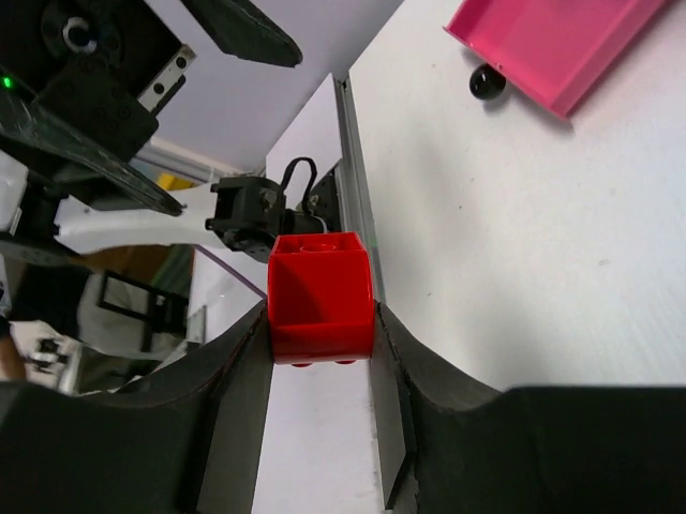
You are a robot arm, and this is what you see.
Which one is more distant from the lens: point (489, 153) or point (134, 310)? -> Point (134, 310)
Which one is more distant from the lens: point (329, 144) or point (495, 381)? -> Point (329, 144)
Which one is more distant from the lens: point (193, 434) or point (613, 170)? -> Point (613, 170)
